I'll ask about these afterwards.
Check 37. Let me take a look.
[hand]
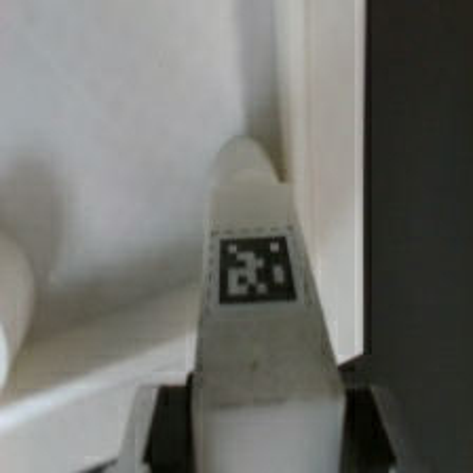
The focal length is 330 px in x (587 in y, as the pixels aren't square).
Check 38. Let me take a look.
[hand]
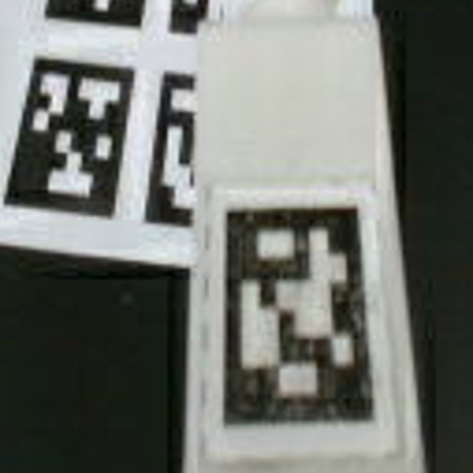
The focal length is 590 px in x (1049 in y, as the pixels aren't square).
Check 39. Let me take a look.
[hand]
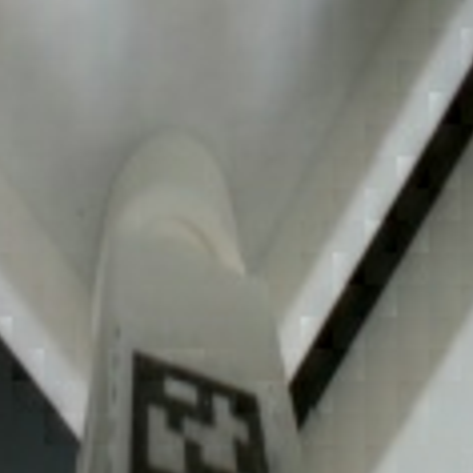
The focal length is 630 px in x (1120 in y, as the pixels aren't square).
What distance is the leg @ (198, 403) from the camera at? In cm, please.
Approximately 9.5 cm.
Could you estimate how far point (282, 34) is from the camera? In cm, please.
Approximately 15.3 cm.
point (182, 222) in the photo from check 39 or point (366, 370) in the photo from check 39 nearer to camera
Point (182, 222) in the photo from check 39.
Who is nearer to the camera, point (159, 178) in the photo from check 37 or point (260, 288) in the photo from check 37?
Point (260, 288) in the photo from check 37.
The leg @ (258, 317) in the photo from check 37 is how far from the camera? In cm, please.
Approximately 7.5 cm.
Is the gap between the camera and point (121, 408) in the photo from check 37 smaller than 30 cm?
Yes.
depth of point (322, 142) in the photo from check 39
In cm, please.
Approximately 15.9 cm.
